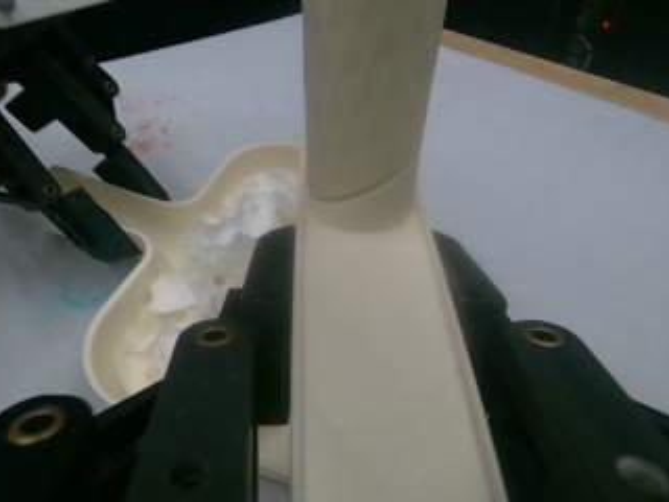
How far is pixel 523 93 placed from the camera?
1.276 ft

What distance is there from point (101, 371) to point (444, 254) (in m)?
0.139

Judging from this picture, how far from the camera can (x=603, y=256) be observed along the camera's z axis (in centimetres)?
24.1

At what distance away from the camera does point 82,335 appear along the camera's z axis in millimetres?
198

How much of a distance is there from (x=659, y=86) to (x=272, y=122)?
5.585 feet

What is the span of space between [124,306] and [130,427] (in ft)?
0.437

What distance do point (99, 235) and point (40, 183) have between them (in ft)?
0.104

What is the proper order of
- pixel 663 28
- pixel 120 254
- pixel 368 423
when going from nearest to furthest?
pixel 368 423 → pixel 120 254 → pixel 663 28

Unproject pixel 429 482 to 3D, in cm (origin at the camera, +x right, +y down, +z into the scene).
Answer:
(1.2, 3.0, 5.9)

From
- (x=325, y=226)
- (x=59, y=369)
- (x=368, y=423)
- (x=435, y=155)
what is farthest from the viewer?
(x=435, y=155)

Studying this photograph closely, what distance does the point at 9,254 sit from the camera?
23.6cm

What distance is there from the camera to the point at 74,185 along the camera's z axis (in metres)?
0.207

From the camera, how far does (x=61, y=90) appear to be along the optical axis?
7.76 inches

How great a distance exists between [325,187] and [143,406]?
0.179 ft

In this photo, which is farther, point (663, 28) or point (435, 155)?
point (663, 28)

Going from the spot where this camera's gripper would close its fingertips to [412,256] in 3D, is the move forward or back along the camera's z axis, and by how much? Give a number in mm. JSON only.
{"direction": "back", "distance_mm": 22}

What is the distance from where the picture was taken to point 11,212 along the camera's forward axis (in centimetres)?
26.2

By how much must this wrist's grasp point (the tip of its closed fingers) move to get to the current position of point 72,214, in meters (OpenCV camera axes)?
(-0.117, -0.022, 0.078)

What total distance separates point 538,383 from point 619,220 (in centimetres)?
24.5

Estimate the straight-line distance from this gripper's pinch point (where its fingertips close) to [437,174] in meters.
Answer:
0.201

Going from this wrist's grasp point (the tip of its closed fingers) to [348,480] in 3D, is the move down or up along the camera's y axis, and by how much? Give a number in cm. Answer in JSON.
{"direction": "down", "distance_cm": 2.3}

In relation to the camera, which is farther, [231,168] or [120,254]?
[231,168]

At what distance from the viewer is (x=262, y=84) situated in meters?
0.396

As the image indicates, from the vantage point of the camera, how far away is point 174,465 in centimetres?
4.9

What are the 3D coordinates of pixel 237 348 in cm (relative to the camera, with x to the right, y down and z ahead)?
(-1.5, 1.5, 6.8)

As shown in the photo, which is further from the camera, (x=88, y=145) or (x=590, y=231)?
(x=590, y=231)

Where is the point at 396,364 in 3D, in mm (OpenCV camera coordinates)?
(10, 18, 72)
